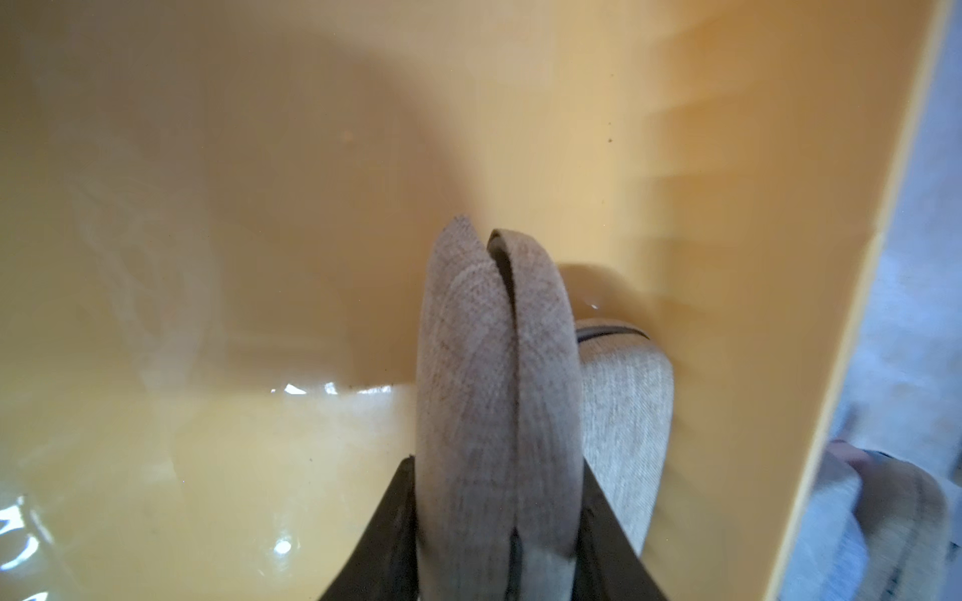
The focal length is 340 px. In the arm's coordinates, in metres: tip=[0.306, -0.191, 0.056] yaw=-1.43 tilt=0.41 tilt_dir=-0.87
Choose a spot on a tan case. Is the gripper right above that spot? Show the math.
Tan case: pixel (495, 364)
Going straight down, the gripper lands at: (448, 405)
Error right in the picture ≈ -0.006 m, ignoring height (the point only appears right of the landing spot because of the viewpoint)
Error up in the picture ≈ 0.045 m
Picture right, in the arm's axes = (cos(yaw), sin(yaw)) = (cos(-1.43), sin(-1.43)) = (0.140, -0.990)
Picture up, in the arm's axes = (-sin(yaw), cos(yaw)) = (0.990, 0.140)
Move = error right × picture right + error up × picture up = -0.006 × (0.140, -0.990) + 0.045 × (0.990, 0.140) = (0.044, 0.012) m
New position = tip + move = (0.306, -0.191) + (0.044, 0.012) = (0.350, -0.179) m
Length of the move = √(0.044² + 0.012²) = 0.046 m
Lined up (within 0.02 m)? 0.046 ≥ 0.02, so no
